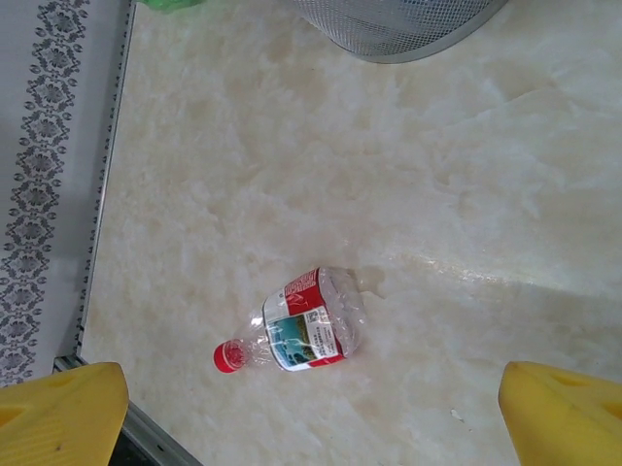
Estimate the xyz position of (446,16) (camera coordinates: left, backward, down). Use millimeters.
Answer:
(-99, -277, -162)

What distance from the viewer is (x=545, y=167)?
0.269 m

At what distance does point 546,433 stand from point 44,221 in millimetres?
794

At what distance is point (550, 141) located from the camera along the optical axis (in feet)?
0.879

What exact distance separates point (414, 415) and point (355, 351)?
0.234ft

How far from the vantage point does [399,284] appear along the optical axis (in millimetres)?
328

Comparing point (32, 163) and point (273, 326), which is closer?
point (273, 326)

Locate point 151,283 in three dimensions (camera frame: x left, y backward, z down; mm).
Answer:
(232, -552, 68)

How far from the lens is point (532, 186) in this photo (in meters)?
0.273

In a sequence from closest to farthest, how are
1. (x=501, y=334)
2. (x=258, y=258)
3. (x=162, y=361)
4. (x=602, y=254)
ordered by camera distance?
(x=602, y=254) → (x=501, y=334) → (x=258, y=258) → (x=162, y=361)

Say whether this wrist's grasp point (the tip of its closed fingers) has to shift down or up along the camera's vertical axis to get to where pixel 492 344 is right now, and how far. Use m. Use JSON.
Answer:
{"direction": "down", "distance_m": 0.044}

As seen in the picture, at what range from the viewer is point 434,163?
1.037ft

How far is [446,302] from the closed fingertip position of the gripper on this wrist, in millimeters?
237

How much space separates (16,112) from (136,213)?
26.6 cm

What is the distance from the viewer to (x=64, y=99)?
25.92 inches

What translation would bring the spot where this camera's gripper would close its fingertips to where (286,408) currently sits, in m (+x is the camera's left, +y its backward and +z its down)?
(0.026, -0.299, 0.141)

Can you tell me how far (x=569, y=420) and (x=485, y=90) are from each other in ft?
0.930

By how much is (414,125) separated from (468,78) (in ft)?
0.179

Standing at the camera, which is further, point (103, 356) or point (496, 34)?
point (103, 356)

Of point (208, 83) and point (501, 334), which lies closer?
point (501, 334)

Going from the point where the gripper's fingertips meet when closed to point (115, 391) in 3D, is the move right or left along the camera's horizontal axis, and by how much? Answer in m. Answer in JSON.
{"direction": "left", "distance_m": 0.047}

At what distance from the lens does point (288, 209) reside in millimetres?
407

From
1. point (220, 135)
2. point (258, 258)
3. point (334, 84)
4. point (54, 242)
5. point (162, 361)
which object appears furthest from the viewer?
point (54, 242)

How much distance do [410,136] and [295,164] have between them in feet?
0.415

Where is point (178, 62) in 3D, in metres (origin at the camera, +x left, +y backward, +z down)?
(0.191, -0.546, -0.251)

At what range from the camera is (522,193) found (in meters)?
0.277

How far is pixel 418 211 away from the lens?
322 mm
